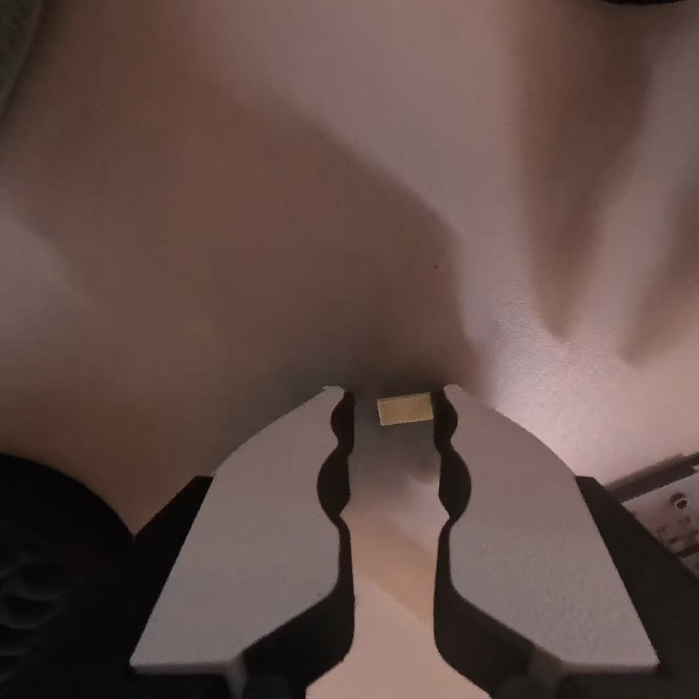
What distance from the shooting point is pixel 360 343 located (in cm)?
14.2

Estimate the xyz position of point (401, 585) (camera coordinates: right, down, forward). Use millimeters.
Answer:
(20, 87, 167)

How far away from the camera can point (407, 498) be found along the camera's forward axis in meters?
0.156

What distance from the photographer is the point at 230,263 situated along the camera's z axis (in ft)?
0.456

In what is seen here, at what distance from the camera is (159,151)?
0.435ft

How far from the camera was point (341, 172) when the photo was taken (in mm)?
130

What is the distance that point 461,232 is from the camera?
132 millimetres

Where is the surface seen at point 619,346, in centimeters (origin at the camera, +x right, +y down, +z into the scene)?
(7.9, 0.0, 13.6)

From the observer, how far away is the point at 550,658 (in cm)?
5.5

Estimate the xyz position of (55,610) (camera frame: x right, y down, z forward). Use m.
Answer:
(-0.095, 0.086, 0.157)

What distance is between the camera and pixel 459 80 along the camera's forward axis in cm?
12.2

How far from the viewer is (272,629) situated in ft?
0.205
